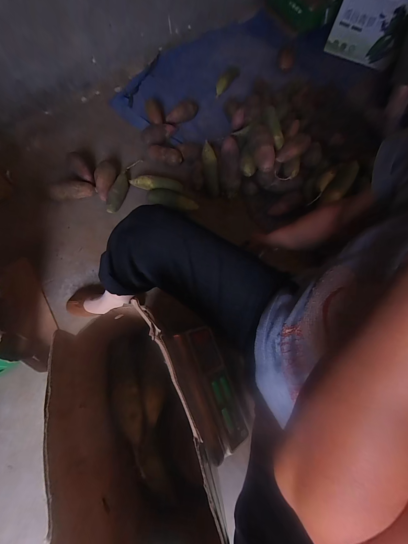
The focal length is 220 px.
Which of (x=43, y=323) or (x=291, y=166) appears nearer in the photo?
(x=43, y=323)

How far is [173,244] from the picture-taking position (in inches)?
14.96

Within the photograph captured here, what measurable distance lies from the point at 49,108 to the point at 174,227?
1169 mm

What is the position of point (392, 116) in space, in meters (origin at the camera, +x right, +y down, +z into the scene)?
(0.782, -0.647, 0.933)

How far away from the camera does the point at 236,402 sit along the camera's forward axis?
0.637 m

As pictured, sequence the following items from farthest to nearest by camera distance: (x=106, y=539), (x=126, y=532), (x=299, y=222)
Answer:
(x=299, y=222) → (x=126, y=532) → (x=106, y=539)

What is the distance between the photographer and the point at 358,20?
1.153 metres

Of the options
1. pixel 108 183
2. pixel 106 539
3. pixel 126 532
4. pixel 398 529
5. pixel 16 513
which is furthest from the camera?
pixel 108 183

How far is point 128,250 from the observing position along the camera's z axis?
0.386m

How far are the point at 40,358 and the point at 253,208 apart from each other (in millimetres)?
896

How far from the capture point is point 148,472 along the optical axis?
16.34 inches

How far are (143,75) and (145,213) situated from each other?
1.222 m

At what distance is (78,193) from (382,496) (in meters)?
1.046

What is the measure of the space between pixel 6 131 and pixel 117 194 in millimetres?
633

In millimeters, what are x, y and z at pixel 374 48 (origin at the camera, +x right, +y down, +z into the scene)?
(881, -1156, 1162)

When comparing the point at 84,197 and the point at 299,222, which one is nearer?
the point at 299,222

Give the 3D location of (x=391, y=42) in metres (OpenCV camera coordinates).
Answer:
(0.937, -1.148, 1.122)

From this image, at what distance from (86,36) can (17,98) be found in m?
0.410

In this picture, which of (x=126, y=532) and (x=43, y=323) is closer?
(x=126, y=532)

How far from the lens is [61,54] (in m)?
0.972

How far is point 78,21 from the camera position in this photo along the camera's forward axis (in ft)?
3.098

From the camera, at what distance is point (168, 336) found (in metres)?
0.646

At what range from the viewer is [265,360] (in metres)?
0.339
